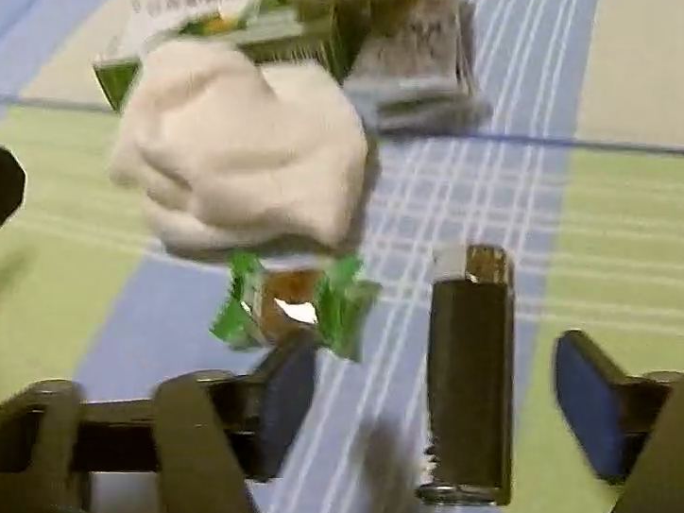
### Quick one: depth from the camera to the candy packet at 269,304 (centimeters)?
About 20.4 cm

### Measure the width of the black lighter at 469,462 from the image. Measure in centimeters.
About 2.2 cm

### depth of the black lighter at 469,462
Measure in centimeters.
About 16.4 cm

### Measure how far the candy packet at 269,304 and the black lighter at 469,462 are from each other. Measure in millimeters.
About 77 mm

